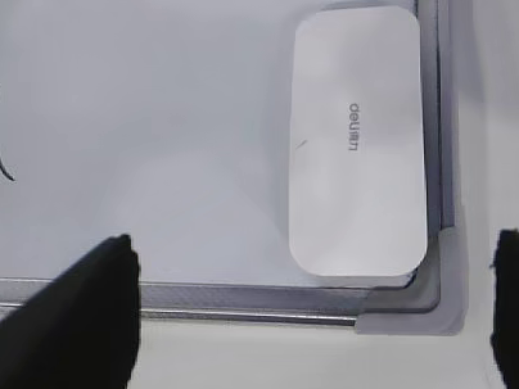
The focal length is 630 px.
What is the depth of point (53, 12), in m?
0.370
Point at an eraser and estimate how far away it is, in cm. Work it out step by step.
Location: (360, 140)
Endpoints: (357, 8), (357, 279)
Size in the image = 279 - 8 = 271 px
Physical size ≈ 14.2 cm
Depth = focal length × physical size / size in the image = 630 × 14.2 / 271 = 33.0 cm
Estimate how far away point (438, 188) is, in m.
0.305
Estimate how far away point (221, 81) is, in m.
0.339
